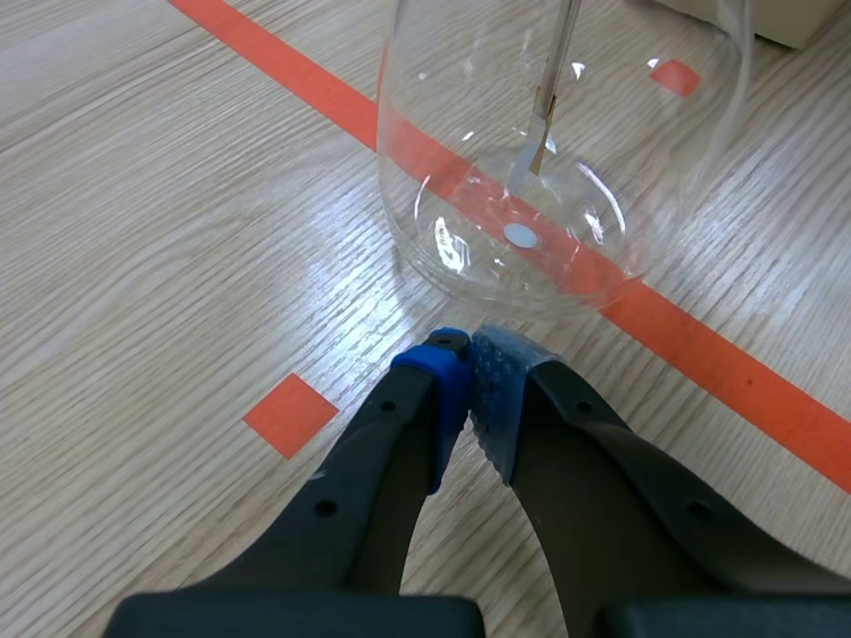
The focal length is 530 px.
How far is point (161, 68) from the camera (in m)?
0.232
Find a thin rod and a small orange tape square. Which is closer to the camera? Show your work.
Thin rod: pixel (557, 68), depth ≈ 13.0 cm
Small orange tape square: pixel (290, 414), depth ≈ 15.2 cm
Depths: 13.0 < 15.2
Answer: thin rod
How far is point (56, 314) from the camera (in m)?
0.169
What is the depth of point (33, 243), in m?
0.184
